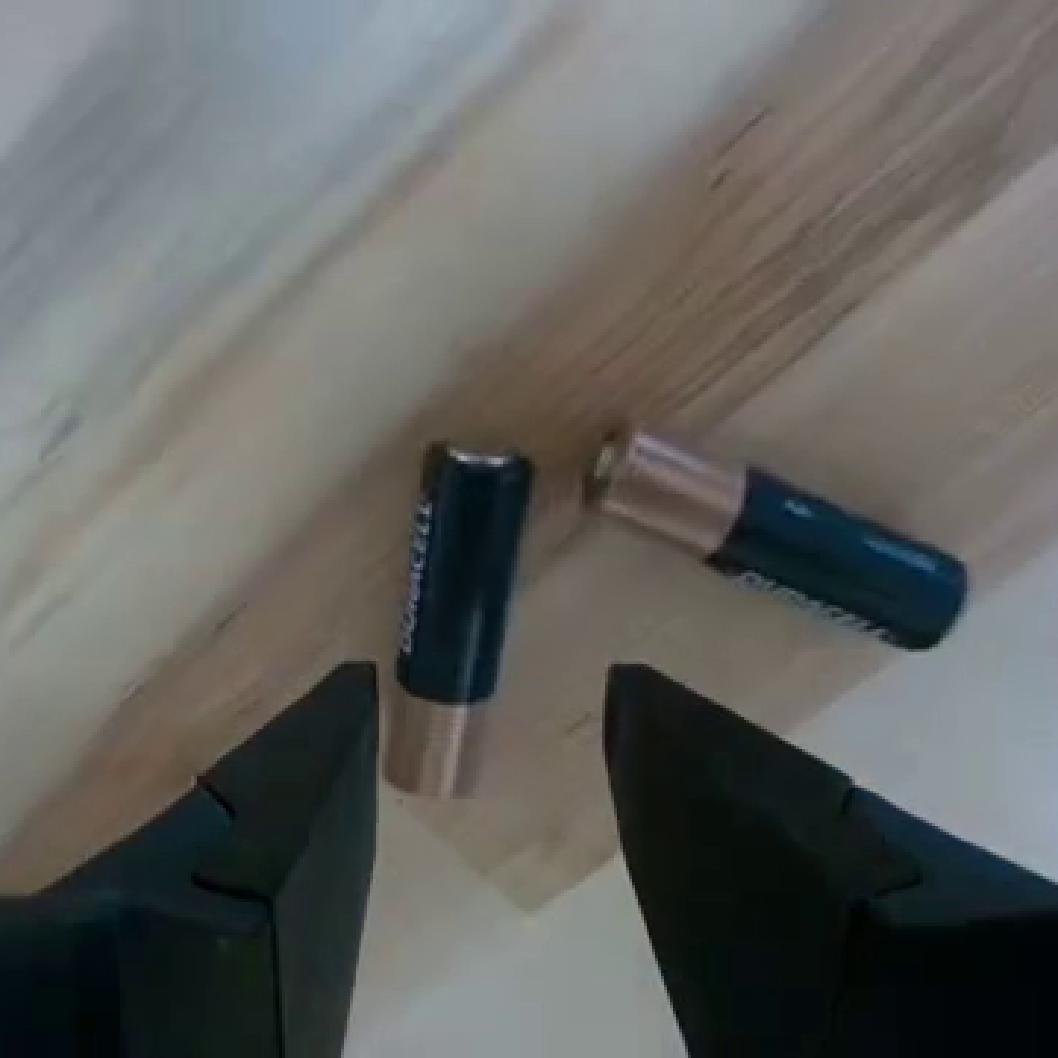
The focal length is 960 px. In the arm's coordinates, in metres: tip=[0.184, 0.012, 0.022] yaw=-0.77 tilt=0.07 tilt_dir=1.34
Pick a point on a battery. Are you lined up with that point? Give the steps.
Battery: at (477, 480)
Where the gripper would land: (493, 647)
Error right in the image ≈ -0.002 m
Error up in the image ≈ 0.023 m
Image right, in the arm's axes = (cos(yaw), sin(yaw)) = (cos(-0.77), sin(-0.77)) = (0.718, -0.696)
Image up, in the arm's axes = (-sin(yaw), cos(yaw)) = (0.696, 0.718)
Move = error right × image right + error up × image up = -0.002 × (0.718, -0.696) + 0.023 × (0.696, 0.718) = (0.015, 0.018) m
New position = tip + move = (0.184, 0.012) + (0.015, 0.018) = (0.199, 0.030) m
Length of the move = √(0.015² + 0.018²) = 0.023 m
Lined up (within 0.02 m)? 0.023 ≥ 0.02, so no
